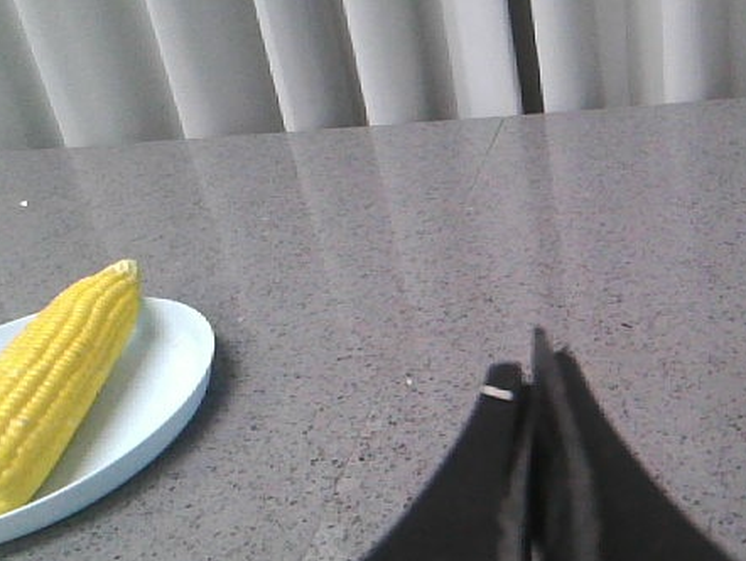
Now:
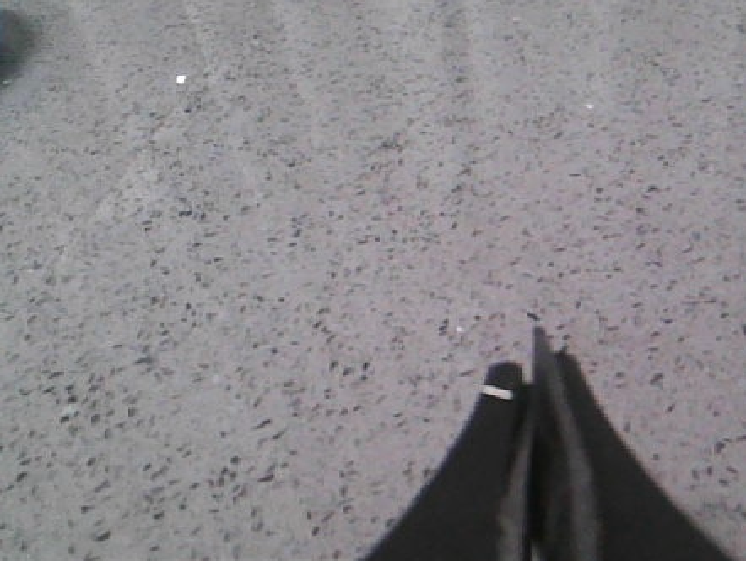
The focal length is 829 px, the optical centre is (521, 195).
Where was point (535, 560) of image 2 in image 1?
on the gripper
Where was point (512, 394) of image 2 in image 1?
on the gripper
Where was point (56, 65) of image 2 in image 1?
[254, 399]
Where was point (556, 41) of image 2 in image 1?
[653, 391]
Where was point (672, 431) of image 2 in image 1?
out of view
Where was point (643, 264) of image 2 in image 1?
out of view
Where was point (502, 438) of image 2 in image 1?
on the gripper
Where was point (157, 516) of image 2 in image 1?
out of view
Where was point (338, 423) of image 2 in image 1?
out of view
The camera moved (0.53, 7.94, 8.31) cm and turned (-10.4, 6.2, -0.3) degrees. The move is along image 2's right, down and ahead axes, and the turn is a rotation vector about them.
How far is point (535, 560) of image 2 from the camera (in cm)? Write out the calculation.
Match in image 1: it moves with the camera, so can't triangulate
Estimated depth ≈ 9.5 cm
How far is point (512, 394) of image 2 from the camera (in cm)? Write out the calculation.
Match in image 1: it moves with the camera, so can't triangulate
Estimated depth ≈ 10.0 cm
